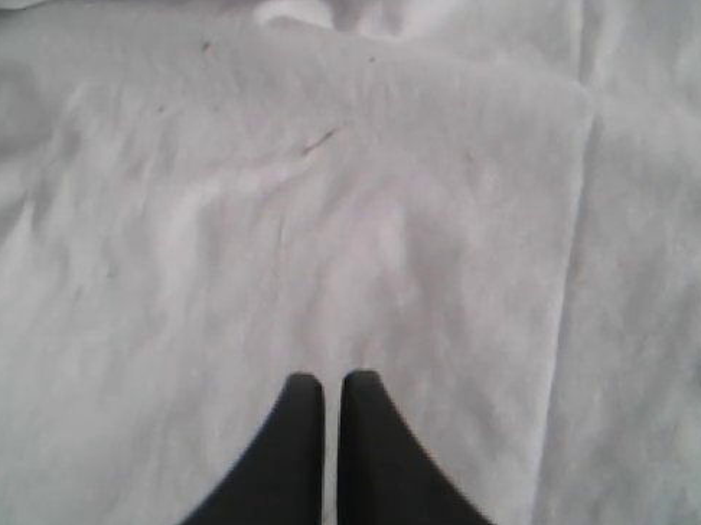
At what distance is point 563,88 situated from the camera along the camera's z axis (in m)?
0.21

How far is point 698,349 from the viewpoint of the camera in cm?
18.9

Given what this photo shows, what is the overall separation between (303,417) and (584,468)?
0.390 ft

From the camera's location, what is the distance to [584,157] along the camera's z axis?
0.20m

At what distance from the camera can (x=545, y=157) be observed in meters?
0.20

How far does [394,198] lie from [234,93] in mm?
68

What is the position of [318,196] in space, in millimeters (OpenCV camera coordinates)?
(-10, -21, 222)

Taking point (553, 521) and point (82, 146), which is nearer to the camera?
point (553, 521)

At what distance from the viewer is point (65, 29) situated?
0.853ft

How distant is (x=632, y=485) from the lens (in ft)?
0.62

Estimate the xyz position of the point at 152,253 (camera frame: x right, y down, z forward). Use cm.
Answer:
(-6.5, -0.3, 23.1)

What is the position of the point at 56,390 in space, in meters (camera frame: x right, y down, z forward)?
(-0.094, 0.041, 0.228)

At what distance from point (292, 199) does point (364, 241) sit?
0.03 m

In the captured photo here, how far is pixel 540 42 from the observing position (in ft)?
0.69

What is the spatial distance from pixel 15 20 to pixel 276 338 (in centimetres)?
16.3

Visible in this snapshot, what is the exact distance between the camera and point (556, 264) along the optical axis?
7.93 inches

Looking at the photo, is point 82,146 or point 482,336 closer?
point 482,336

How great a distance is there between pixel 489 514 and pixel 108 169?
16.2cm

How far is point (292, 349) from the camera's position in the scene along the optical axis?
21.6 centimetres

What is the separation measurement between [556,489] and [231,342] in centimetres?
10.1
